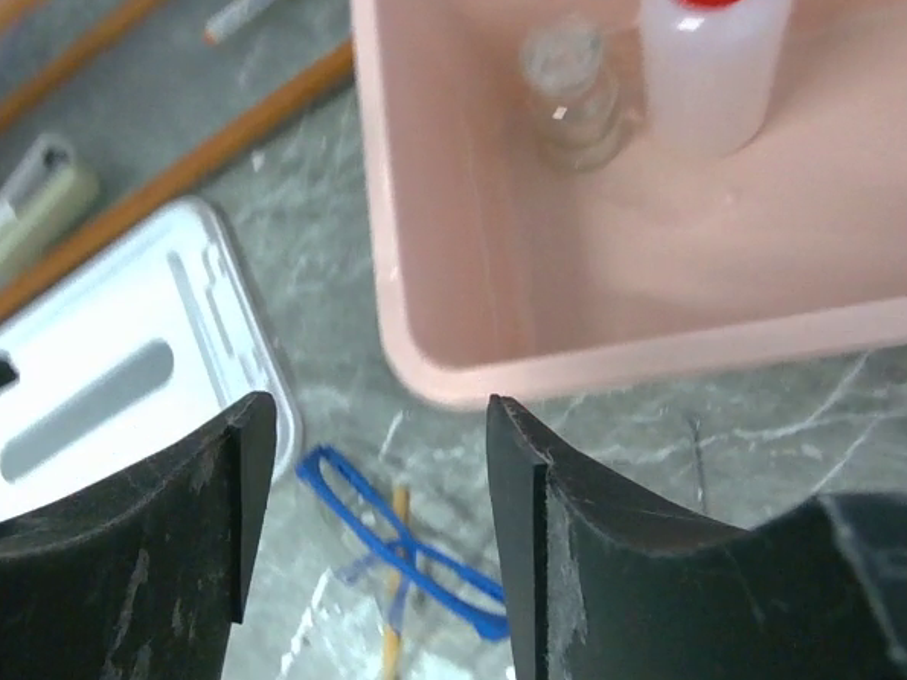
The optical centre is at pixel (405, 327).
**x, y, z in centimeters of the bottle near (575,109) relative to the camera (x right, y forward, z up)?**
8.3, 32.0, 10.6

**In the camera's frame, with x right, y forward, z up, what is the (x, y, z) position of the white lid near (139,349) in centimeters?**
-18.3, 45.5, -1.5

